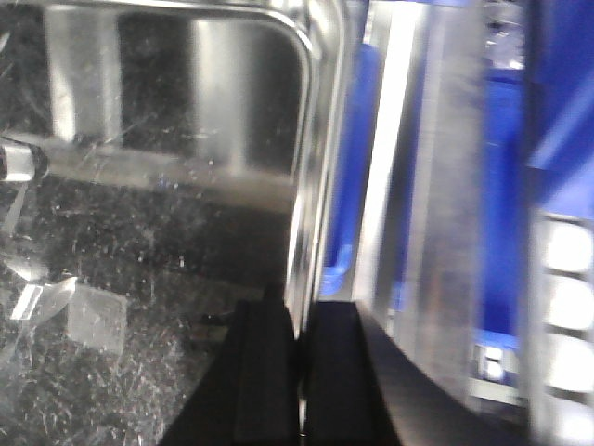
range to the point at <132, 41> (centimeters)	16.4
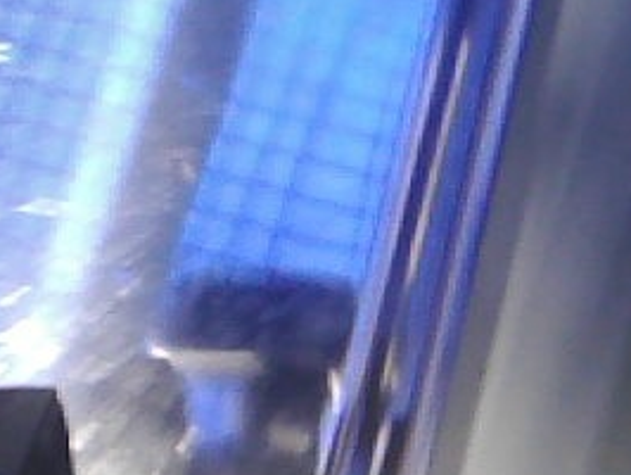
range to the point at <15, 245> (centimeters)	19.4
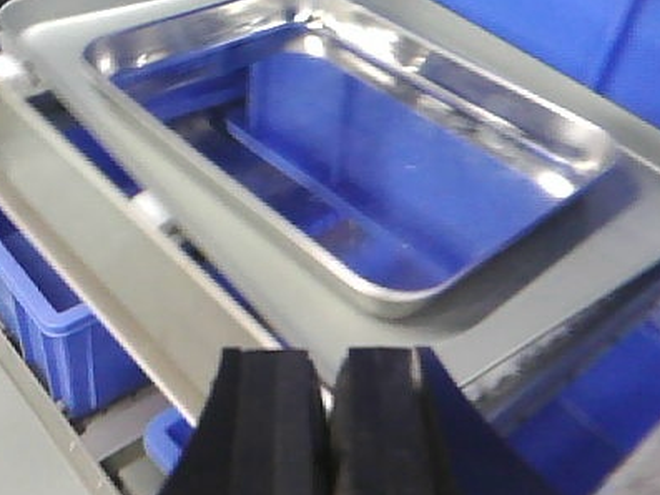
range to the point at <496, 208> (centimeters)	40.2
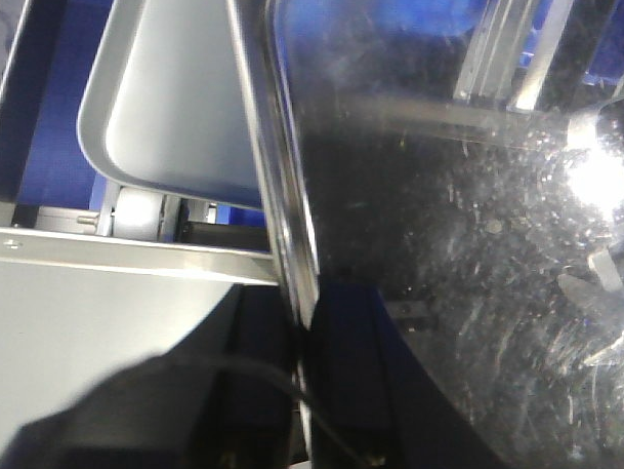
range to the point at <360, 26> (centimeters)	15.0
